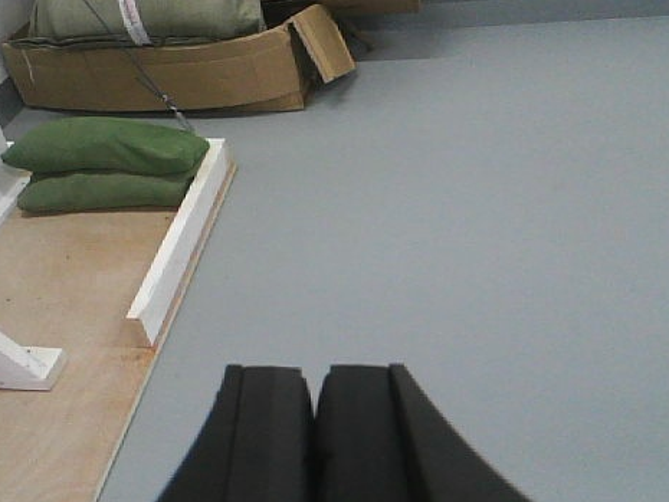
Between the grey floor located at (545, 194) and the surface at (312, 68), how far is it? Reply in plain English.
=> The surface at (312, 68) and the grey floor located at (545, 194) are 0.88 meters apart.
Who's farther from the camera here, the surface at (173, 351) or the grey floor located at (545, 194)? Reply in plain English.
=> Of the surface at (173, 351) and the grey floor located at (545, 194), the one with the larger depth is the grey floor located at (545, 194).
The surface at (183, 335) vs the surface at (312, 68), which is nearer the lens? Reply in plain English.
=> Of the surface at (183, 335) and the surface at (312, 68), the one in front from the camera's view is the surface at (183, 335).
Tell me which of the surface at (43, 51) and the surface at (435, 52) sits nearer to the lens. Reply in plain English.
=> In the depth comparison of the surface at (43, 51) and the surface at (435, 52), the closer one is the surface at (43, 51).
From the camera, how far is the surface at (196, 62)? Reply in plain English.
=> The camera is separated from the surface at (196, 62) by 1.98 meters.
